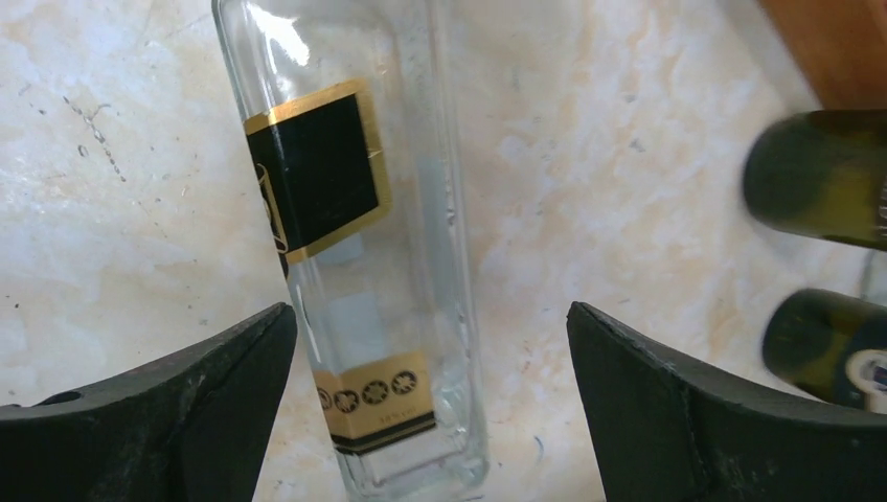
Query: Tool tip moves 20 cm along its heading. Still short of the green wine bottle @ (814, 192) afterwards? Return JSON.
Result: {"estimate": false}
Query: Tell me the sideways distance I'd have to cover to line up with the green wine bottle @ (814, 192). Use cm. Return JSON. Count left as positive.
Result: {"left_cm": -20.3}
